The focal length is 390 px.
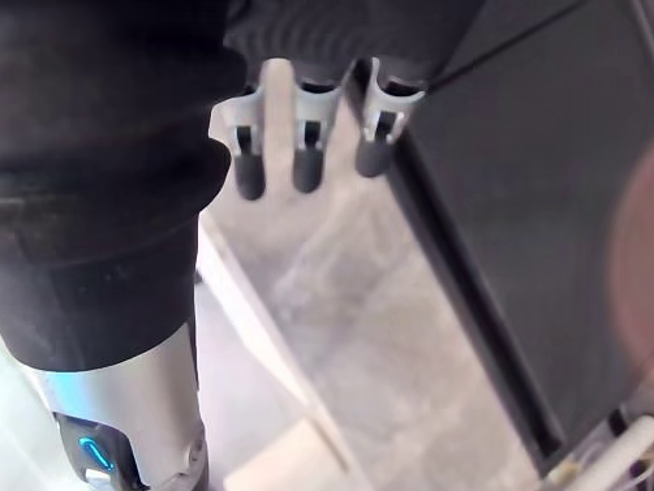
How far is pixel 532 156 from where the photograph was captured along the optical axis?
1.305 feet

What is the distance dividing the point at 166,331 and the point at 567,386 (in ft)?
1.495

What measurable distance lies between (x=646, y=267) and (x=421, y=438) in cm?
31.3

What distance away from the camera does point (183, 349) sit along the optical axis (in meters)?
0.078

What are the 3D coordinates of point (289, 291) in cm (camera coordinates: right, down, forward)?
(-3.1, 3.7, 31.8)

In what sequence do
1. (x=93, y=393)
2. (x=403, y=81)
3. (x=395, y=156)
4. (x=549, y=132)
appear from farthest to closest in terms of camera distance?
(x=549, y=132), (x=395, y=156), (x=403, y=81), (x=93, y=393)

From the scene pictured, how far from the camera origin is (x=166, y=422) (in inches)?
3.07

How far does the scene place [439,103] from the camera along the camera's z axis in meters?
0.361

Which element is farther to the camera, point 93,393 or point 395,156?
point 395,156

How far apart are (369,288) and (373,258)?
0.026 m

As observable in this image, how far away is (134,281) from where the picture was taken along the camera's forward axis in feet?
0.201

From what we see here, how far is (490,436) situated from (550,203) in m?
0.231

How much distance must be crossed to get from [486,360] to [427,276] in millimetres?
101

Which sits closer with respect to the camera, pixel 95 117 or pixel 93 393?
pixel 95 117

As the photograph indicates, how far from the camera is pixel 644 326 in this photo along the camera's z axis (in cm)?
45.4

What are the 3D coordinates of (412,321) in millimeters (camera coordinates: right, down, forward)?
(74, 67, 356)

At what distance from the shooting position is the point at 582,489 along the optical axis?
36.76 inches

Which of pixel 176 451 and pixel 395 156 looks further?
pixel 395 156

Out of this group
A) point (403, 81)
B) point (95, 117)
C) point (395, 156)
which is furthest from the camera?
point (395, 156)

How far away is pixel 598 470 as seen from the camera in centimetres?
94.8

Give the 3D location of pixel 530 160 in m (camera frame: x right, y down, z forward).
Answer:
(0.195, -0.082, 0.397)

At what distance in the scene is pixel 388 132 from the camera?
0.484ft

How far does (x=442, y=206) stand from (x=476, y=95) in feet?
0.359
